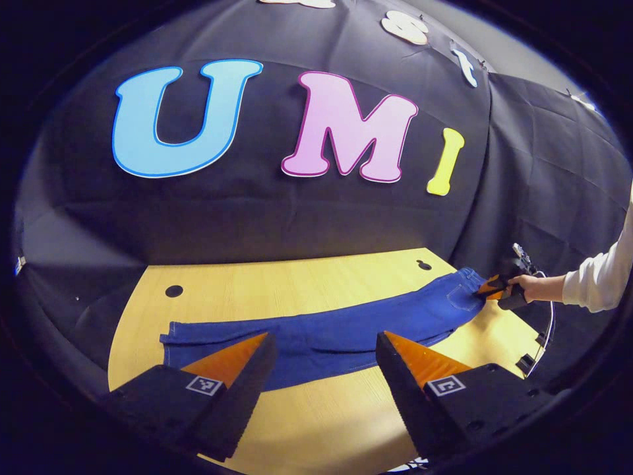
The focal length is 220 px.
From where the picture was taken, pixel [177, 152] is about 353 millimeters away.
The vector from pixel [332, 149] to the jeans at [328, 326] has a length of 474 millimeters.
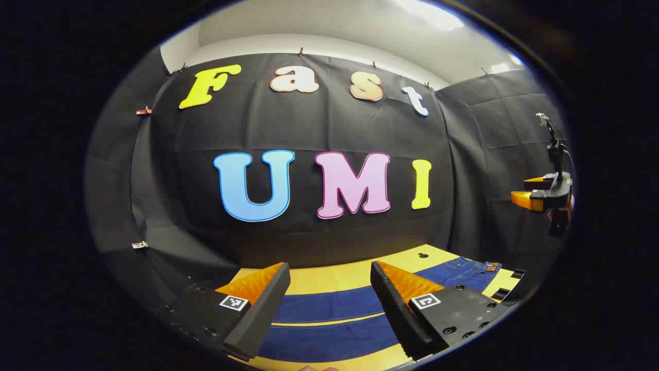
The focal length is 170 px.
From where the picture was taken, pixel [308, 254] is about 696 millimeters away.
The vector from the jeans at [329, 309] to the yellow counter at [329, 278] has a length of 222 millimeters.
